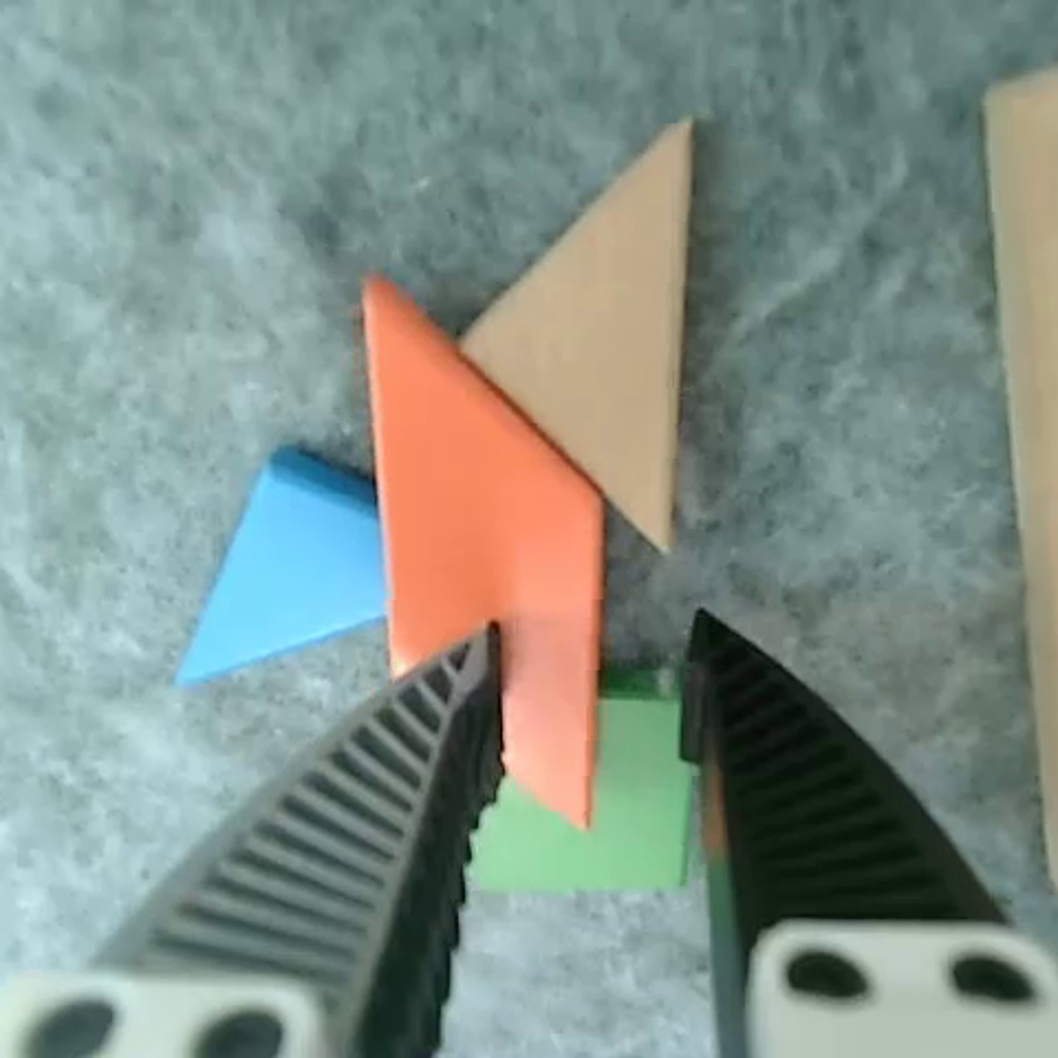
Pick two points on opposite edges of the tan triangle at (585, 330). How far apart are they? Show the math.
Physical size: about 2.2 cm
Endpoints: (473, 324), (682, 336)
Size in pixels = sqrt((682 - 473)^2 + (336 - 324)^2) = 209 px
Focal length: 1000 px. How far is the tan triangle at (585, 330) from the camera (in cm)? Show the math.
Depth = focal length * physical size / size in pixels = 1000 * 2.2 / 209 = 10.5 cm
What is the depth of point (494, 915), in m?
0.157
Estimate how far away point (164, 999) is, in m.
0.071
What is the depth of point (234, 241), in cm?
10.8
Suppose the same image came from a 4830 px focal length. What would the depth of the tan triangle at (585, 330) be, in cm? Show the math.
Depth = focal length * physical size / size in pixels = 4830 * 2.2 / 209 = 50.8 cm
